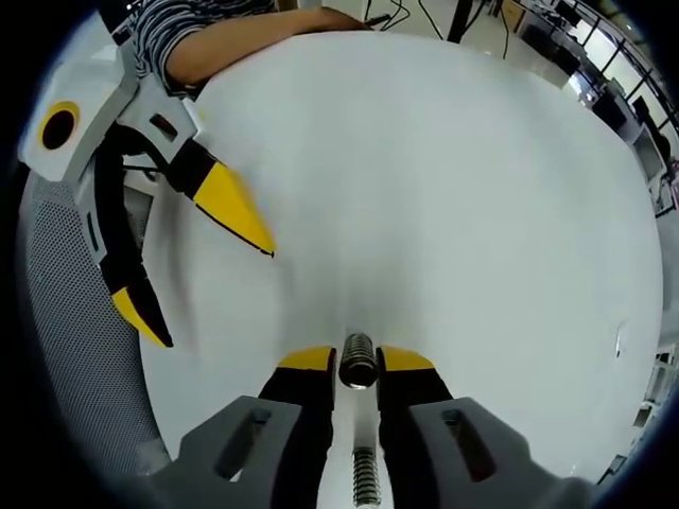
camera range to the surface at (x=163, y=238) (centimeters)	15
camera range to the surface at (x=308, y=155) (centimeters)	16
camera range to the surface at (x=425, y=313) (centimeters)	13
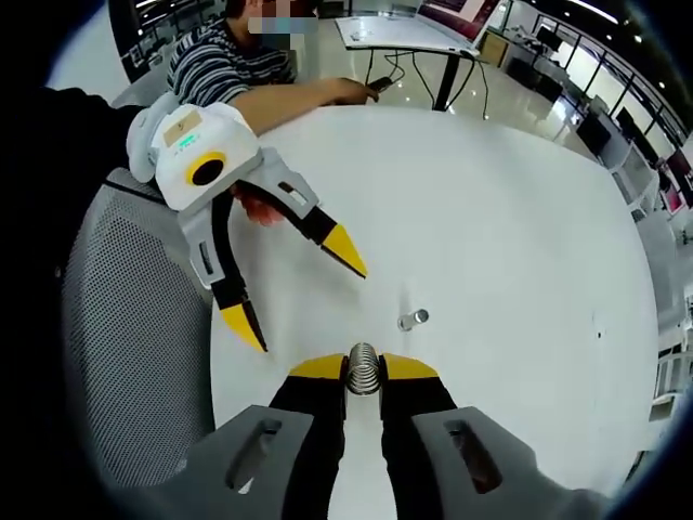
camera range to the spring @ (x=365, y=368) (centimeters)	10
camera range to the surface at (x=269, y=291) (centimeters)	24
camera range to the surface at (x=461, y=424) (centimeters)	5
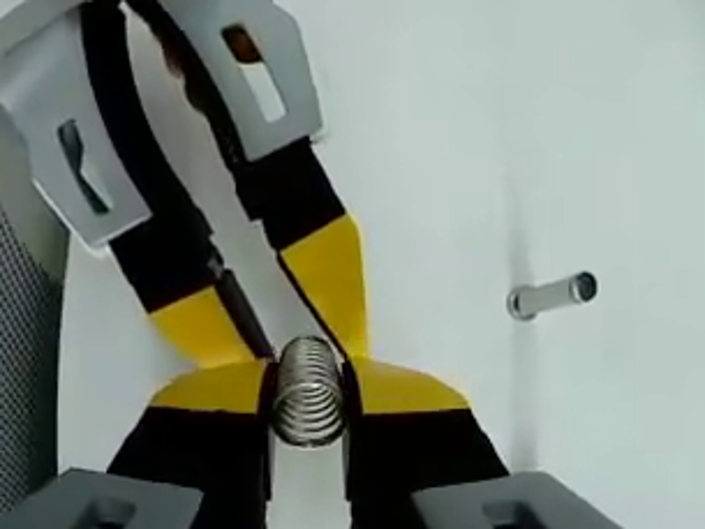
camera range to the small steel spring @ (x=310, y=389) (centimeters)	11
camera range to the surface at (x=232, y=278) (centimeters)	13
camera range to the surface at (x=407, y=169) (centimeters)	23
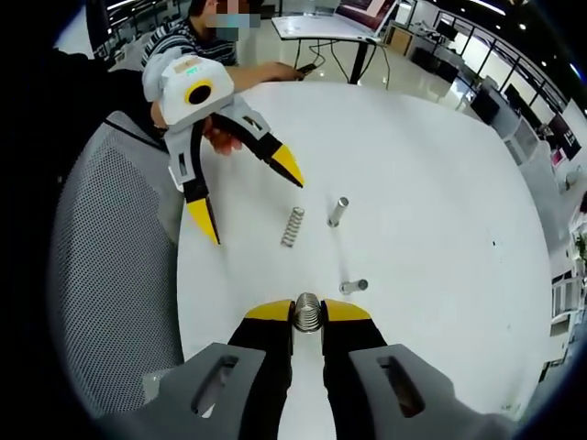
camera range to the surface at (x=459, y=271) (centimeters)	23
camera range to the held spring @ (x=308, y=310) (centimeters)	11
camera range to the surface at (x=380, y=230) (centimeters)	26
